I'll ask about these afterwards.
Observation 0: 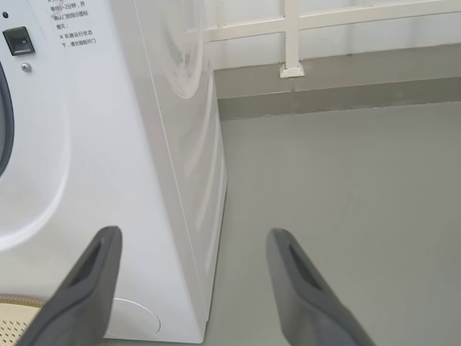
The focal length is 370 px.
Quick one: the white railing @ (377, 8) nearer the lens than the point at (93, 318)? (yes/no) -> no
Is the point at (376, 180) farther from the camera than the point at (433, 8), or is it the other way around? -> the point at (433, 8)
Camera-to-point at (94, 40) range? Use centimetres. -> ~26.8 cm
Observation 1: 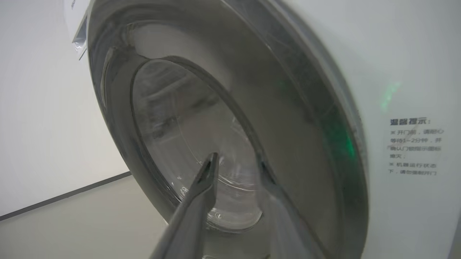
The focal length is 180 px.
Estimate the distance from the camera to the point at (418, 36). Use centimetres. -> ~8.8 cm
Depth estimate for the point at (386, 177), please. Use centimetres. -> ~12.3 cm
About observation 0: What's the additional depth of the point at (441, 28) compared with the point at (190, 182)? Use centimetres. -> ~64.0 cm
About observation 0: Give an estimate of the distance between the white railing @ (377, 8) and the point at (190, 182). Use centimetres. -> ~81.3 cm
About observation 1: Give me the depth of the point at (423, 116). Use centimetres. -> ~9.9 cm
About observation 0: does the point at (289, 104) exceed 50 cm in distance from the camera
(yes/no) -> yes
